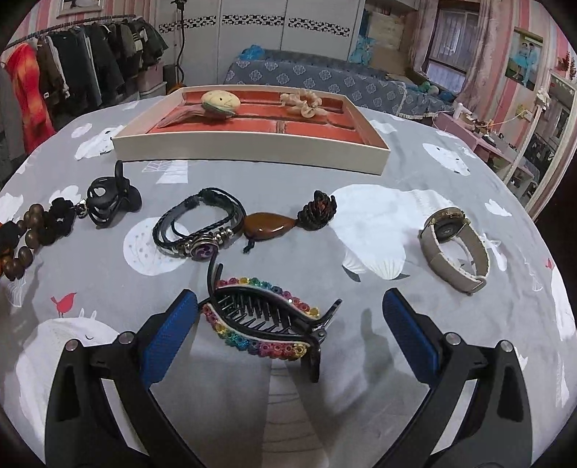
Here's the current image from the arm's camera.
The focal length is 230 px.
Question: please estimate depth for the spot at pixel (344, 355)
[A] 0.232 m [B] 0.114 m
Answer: B

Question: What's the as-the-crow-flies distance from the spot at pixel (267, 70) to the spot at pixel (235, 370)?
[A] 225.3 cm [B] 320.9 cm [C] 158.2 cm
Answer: C

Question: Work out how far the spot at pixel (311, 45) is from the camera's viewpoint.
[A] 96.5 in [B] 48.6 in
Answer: A

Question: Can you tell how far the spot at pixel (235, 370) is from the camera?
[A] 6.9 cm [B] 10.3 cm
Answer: B

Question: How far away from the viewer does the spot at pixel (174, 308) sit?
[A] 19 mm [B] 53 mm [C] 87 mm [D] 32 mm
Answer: C

